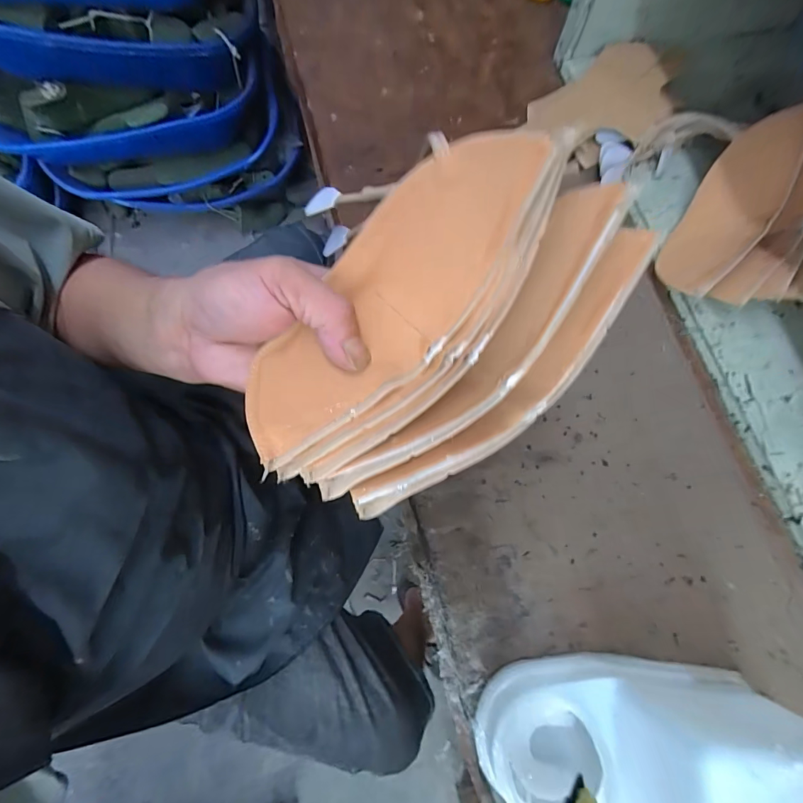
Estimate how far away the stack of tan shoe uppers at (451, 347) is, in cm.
17.6
